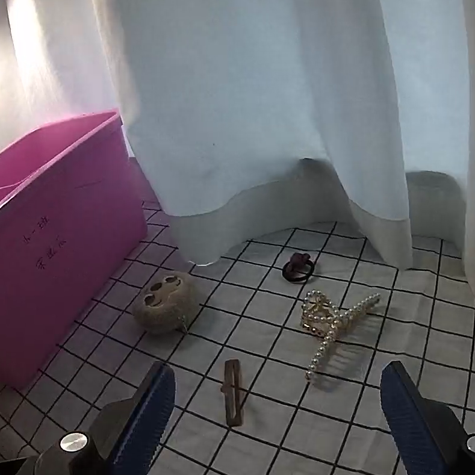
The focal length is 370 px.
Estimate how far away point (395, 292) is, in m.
0.380
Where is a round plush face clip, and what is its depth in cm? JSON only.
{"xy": [163, 307], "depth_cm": 35.8}
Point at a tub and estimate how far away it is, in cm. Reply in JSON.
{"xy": [23, 257], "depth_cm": 31.3}
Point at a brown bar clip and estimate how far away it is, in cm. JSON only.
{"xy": [232, 393], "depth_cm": 32.2}
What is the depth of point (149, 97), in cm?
32.8
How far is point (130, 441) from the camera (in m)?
0.080
